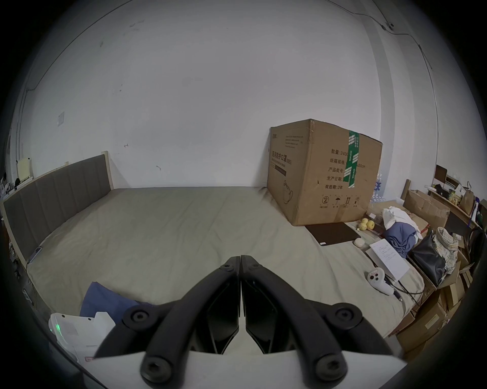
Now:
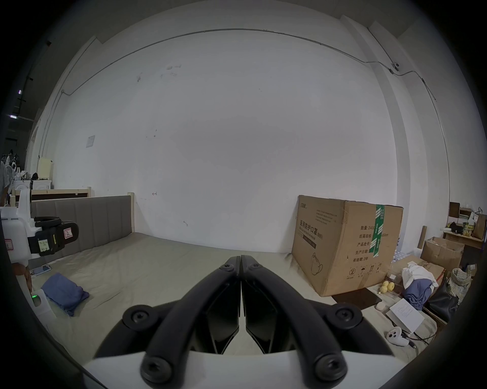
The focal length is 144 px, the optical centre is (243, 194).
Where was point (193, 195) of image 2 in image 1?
[163, 138]
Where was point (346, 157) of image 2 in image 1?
[323, 93]
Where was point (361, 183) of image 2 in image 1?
[339, 121]
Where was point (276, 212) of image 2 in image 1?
[247, 145]
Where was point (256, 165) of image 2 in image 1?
[223, 99]
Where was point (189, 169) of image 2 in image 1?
[156, 113]
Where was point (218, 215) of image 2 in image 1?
[188, 153]
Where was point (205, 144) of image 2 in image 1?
[170, 86]
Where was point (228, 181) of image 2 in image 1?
[195, 118]
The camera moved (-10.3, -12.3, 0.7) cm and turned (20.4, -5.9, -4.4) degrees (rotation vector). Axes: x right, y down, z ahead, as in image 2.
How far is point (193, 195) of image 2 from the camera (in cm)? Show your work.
In image 1: (163, 138)
Lens distortion: too large to triangulate
Depth by eye ~ 114.0 cm
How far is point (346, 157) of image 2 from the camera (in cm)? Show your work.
In image 1: (323, 93)
Lens distortion: too large to triangulate
Depth by eye ~ 111.1 cm
